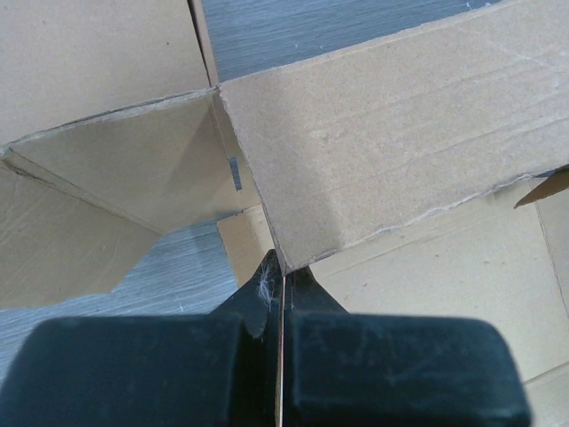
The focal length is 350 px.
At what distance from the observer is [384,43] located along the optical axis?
106 millimetres

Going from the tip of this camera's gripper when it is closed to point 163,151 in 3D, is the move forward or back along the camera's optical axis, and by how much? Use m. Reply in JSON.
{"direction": "back", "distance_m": 0.023}

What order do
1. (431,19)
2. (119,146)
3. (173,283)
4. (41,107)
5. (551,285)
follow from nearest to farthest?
1. (119,146)
2. (41,107)
3. (173,283)
4. (431,19)
5. (551,285)

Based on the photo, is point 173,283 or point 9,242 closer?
point 9,242

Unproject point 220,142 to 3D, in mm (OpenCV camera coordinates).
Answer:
(-25, -28, 133)

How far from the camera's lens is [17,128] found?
0.645 feet

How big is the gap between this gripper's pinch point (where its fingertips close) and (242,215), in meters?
0.130

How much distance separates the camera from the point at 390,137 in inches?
3.90

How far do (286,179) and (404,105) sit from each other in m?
0.041

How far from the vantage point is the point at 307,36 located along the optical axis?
282 mm

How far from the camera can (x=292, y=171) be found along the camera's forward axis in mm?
95

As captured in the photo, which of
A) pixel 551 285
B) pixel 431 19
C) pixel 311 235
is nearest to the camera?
pixel 311 235

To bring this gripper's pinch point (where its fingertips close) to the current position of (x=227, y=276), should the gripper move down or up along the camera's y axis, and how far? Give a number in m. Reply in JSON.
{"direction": "down", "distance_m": 0.032}

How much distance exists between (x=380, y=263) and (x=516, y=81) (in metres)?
0.208

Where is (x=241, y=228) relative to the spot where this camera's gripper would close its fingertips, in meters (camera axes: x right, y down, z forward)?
(-0.032, -0.007, 0.124)

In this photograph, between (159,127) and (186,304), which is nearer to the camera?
(159,127)

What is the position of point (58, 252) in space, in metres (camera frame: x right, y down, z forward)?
(-0.097, 0.016, 0.148)

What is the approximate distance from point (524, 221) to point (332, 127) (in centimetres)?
29.9

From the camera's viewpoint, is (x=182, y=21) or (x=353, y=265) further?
(x=353, y=265)

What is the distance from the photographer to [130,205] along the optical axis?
170 mm

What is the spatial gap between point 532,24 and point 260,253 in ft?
0.697

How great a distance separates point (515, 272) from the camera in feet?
1.028

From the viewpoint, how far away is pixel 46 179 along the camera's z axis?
0.113 m

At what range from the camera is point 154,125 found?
0.109m

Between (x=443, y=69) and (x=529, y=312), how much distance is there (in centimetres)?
30.7

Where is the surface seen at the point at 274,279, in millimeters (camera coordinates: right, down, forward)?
(-3, 20, 109)

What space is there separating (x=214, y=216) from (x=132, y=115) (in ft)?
0.551
